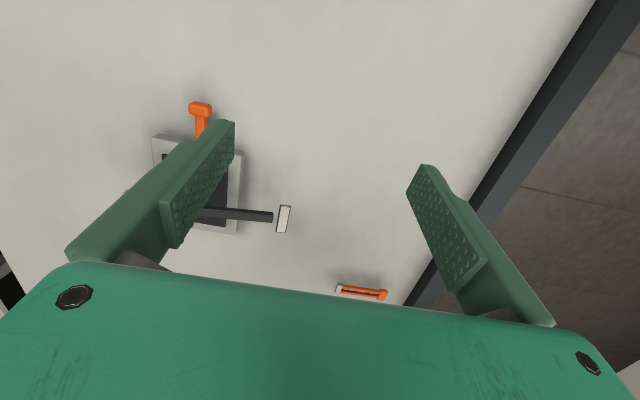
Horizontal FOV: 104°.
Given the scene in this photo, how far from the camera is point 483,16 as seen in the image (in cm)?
22.9

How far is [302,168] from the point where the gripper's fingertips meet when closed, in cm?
16.5

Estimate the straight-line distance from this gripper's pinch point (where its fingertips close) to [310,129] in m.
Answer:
0.15

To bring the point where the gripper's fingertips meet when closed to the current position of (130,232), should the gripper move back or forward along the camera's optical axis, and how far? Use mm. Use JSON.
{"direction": "back", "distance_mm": 79}

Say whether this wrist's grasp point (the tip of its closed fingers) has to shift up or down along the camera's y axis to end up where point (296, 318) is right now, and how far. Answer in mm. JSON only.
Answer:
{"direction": "down", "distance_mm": 43}

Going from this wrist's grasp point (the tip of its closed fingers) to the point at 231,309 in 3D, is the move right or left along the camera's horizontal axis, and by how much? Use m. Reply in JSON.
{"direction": "left", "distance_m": 0.019}

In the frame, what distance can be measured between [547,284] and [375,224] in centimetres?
198.1

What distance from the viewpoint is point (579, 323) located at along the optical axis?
6.140ft

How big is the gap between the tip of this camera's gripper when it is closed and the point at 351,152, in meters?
0.16

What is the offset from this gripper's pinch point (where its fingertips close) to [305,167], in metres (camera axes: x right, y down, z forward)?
(-0.022, -0.017, 0.162)

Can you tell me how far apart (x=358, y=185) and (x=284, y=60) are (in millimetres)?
163

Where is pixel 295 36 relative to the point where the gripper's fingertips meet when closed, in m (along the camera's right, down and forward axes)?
(-0.027, -0.131, 0.092)

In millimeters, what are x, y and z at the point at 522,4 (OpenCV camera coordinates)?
(181, -175, 224)

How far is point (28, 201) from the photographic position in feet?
1.08

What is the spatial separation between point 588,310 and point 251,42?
2.68 metres

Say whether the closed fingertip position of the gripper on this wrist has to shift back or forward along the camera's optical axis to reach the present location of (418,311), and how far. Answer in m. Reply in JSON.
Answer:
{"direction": "back", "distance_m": 0.093}

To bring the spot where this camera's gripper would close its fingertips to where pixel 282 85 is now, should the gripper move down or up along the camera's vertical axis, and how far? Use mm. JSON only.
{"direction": "up", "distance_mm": 95}

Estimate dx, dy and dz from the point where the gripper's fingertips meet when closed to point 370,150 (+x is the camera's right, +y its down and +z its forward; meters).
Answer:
(0.055, -0.036, 0.151)

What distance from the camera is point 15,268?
393mm

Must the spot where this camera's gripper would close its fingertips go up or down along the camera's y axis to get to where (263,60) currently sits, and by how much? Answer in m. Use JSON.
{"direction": "up", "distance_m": 0.114}
